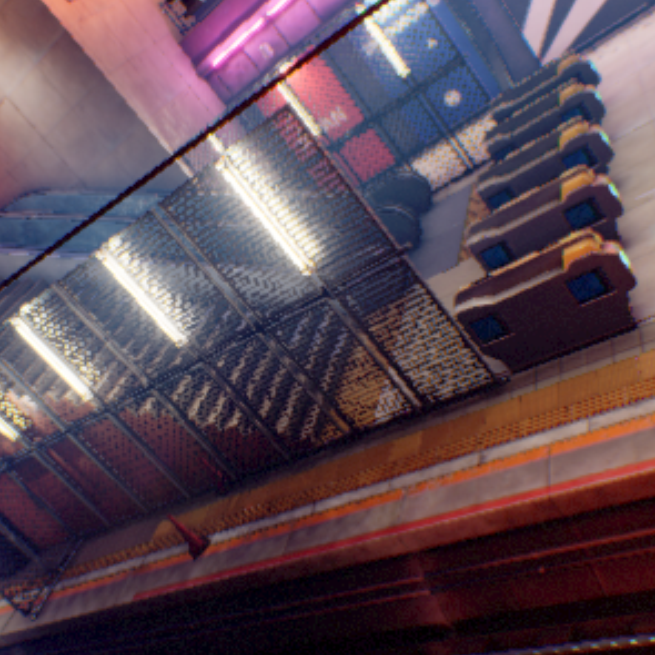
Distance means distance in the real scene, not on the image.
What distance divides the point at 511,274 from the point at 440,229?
22.2 feet

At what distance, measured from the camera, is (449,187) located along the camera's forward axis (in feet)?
59.8

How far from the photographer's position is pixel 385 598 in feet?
31.9

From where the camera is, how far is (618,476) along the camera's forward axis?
7948 millimetres

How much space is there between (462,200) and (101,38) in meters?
10.6

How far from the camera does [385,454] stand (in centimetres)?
1082

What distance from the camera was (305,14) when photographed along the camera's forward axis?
67.0ft

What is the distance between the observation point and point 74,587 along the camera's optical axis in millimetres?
13818

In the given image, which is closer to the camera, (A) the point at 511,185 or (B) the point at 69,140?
(A) the point at 511,185

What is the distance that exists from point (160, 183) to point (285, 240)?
37.0 ft

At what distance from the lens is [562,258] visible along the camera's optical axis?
367 inches

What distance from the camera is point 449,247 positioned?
15.3 m

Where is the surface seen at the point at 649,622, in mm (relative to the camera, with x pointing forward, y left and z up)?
(7729, -3158, -2980)

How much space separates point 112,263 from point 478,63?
44.7 feet

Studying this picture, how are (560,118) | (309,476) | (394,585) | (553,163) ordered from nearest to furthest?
(394,585)
(309,476)
(553,163)
(560,118)

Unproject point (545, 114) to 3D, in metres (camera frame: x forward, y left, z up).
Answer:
(14.40, -4.02, 4.09)

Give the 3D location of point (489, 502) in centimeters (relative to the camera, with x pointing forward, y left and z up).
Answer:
(875, -183, -207)

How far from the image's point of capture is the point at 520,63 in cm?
2012

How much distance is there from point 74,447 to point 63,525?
8.53 ft

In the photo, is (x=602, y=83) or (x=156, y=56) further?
(x=156, y=56)

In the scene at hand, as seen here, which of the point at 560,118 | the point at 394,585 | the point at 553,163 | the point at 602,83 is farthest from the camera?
the point at 602,83

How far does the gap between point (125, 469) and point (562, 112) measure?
10.8 meters

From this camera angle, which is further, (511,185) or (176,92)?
(176,92)
